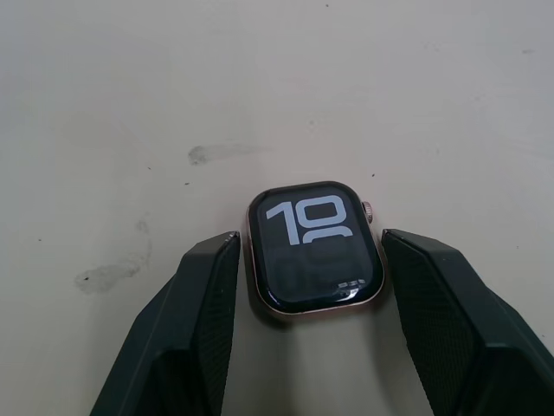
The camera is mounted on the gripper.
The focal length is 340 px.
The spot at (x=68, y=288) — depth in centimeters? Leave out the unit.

10.2

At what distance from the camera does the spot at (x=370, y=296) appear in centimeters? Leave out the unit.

8.9

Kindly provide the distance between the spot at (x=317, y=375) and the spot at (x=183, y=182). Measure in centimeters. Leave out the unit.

7.5

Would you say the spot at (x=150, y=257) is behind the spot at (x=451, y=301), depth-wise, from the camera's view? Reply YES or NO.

YES.

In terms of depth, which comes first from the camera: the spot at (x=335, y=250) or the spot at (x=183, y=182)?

spot at (x=335, y=250)

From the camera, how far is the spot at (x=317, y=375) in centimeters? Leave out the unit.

9.1

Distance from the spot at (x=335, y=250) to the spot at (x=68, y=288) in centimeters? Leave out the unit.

8.0

